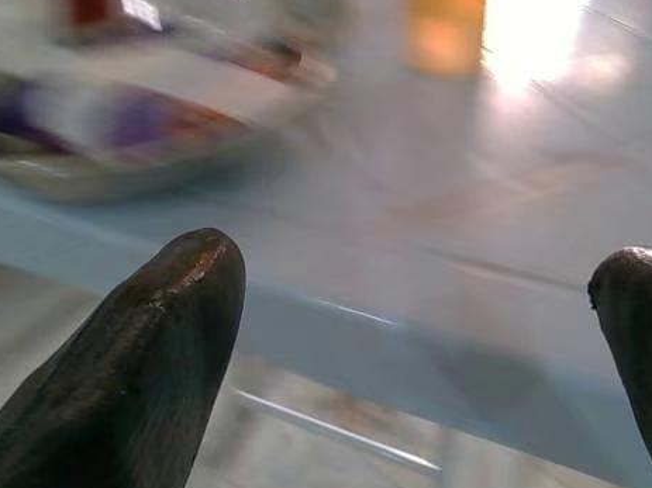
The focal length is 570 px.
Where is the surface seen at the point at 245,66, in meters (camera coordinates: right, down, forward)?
(-0.038, -0.086, 0.280)

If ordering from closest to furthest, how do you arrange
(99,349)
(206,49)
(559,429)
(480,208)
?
1. (99,349)
2. (559,429)
3. (480,208)
4. (206,49)

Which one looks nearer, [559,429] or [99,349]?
[99,349]

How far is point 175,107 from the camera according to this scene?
0.807 feet

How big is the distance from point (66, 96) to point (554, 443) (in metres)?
0.240

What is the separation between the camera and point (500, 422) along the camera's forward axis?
0.186 meters

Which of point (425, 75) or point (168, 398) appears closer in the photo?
point (168, 398)

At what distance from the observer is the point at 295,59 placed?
0.963 feet

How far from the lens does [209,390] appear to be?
88mm

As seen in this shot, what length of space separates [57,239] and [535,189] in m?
0.205

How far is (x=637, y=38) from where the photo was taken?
383 mm

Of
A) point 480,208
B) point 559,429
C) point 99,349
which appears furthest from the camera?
point 480,208

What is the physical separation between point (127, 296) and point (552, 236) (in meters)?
0.173

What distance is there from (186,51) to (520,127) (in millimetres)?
175

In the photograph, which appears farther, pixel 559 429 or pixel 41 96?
pixel 41 96

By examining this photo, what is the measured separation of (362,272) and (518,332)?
2.26 inches

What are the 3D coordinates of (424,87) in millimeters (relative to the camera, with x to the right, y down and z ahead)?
(57, -91, 327)

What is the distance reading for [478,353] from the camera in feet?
0.591

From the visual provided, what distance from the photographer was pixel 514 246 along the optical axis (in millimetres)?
205

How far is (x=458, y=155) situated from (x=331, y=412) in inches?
33.55

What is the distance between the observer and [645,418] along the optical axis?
8.3 centimetres

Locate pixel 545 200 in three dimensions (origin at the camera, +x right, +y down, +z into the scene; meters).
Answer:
(0.090, -0.018, 0.228)

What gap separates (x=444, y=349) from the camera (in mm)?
185
